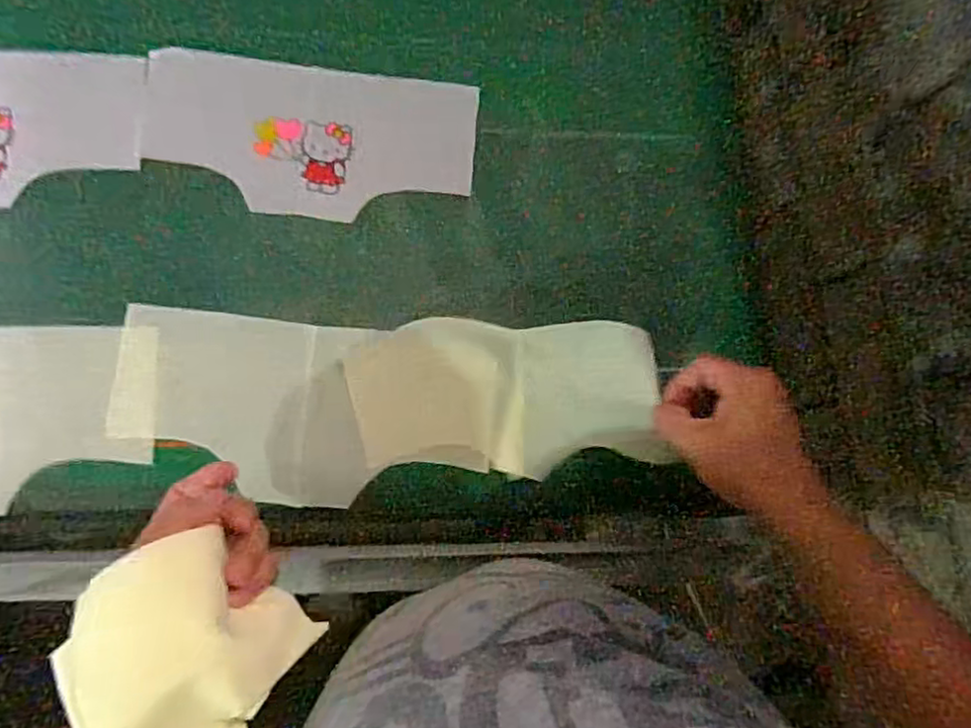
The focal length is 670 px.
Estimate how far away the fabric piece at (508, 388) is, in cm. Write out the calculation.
Opposite edges: (347, 394), (659, 402)
Physical size ~ 25.5 cm
Size in pixels = sqrt((659 - 347)**2 + (402 - 394)**2) = 312 px
Depth = focal length * physical size / size in pixels = 670 * 25.5 / 312 = 54.8 cm
